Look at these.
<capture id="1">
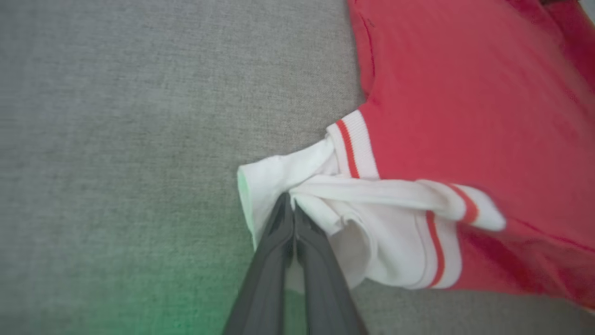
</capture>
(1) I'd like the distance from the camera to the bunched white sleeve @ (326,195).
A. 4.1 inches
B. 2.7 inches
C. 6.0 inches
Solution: A
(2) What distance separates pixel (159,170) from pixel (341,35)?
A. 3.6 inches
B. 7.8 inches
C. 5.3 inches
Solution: C
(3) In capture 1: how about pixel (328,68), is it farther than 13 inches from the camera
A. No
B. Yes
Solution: A
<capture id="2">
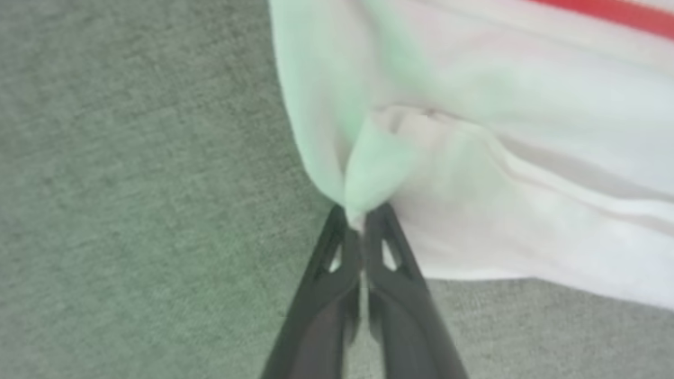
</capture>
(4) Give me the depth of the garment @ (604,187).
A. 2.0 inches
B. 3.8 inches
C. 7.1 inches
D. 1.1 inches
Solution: B
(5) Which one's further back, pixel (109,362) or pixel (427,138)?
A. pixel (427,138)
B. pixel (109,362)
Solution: B
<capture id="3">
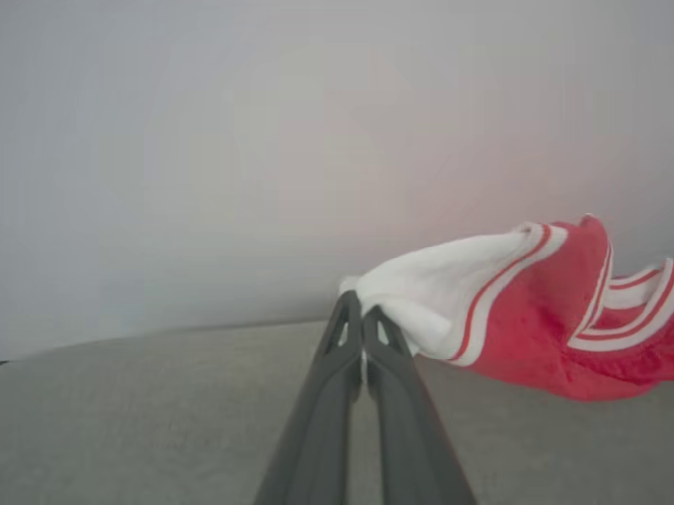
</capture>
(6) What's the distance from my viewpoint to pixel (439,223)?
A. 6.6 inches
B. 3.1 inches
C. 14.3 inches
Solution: C
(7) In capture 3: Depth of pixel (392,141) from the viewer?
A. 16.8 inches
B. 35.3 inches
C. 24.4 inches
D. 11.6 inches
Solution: D
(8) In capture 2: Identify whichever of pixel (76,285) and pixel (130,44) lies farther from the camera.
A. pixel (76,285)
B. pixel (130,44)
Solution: A
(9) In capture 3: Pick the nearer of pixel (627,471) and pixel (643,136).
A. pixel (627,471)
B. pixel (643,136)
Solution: A
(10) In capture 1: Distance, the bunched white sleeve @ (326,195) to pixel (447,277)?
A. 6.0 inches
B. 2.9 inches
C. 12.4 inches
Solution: B
